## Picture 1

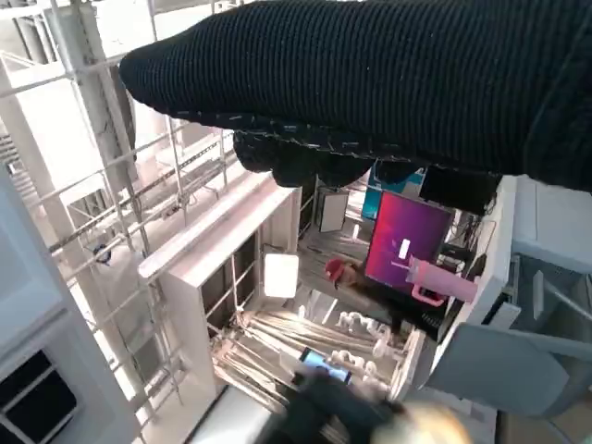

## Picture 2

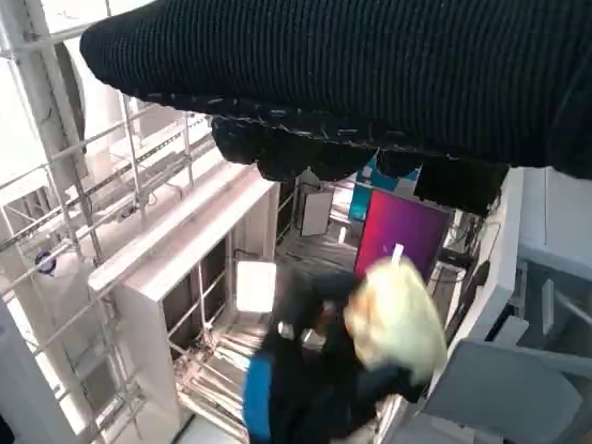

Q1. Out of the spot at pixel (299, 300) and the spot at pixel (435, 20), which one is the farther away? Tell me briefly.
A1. That's the spot at pixel (299, 300).

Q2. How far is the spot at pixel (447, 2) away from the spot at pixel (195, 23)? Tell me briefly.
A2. It comes to 4.5 cm.

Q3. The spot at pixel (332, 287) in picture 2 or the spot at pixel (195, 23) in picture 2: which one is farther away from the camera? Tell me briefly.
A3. Looks like the spot at pixel (332, 287) in picture 2.

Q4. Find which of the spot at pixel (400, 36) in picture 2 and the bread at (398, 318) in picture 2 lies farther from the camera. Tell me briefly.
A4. The more distant is the bread at (398, 318) in picture 2.

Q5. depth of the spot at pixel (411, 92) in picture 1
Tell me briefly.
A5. About 6.1 cm from the camera.

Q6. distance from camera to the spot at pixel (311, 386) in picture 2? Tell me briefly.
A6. Around 25.4 cm.

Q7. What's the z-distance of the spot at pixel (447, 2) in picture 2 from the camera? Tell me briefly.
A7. I'd say 7.2 cm.

